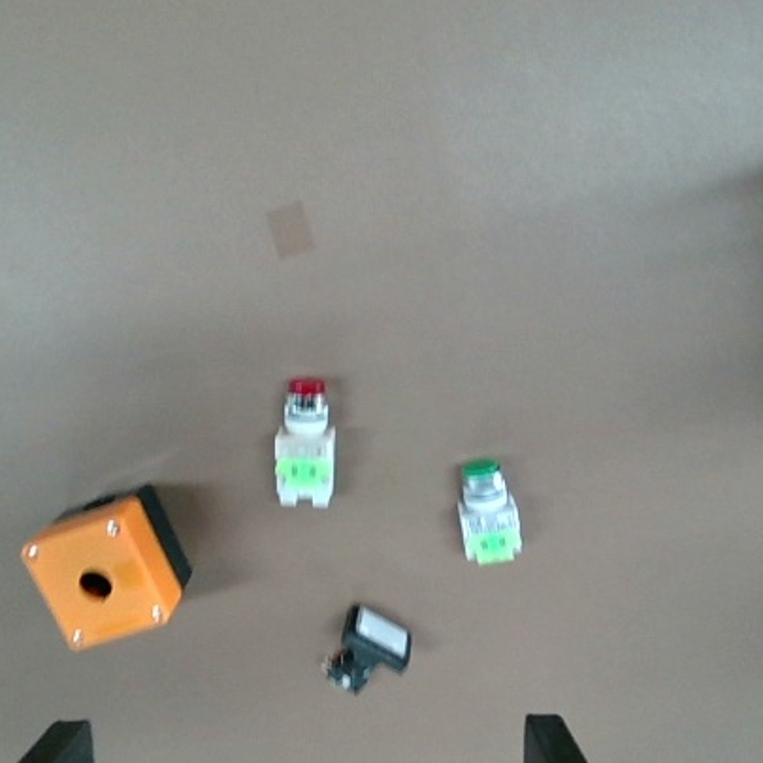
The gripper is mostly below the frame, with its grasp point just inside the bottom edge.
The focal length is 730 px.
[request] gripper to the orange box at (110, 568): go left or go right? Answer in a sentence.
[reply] To line up with the orange box at (110, 568), the gripper must shift left.
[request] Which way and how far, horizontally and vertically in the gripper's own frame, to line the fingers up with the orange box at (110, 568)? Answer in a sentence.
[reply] In the gripper frame, pointing the fingers straight at the orange box at (110, 568) calls for a shift of 14.7 centimeters left and 3.2 centimeters down.
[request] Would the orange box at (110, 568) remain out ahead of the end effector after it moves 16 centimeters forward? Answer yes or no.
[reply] Yes.
